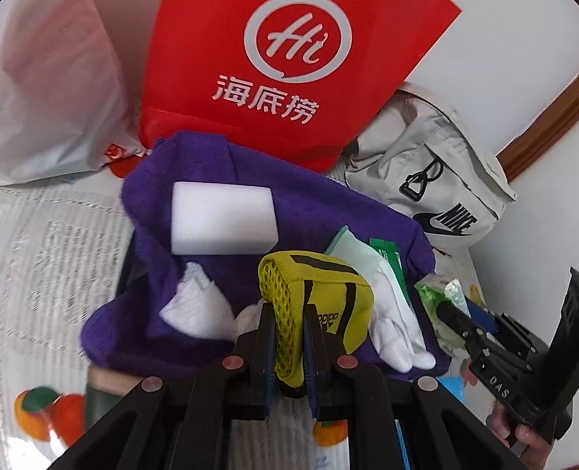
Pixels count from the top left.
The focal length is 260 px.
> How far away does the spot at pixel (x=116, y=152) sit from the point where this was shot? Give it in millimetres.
around 209 mm
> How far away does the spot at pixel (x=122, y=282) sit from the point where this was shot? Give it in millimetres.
around 140 mm
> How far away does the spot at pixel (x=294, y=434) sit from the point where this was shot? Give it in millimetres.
around 167 mm
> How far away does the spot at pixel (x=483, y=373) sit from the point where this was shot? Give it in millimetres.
around 131 mm
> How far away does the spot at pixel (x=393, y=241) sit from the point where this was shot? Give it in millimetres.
around 330 mm
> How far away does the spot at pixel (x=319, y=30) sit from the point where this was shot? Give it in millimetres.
around 157 mm
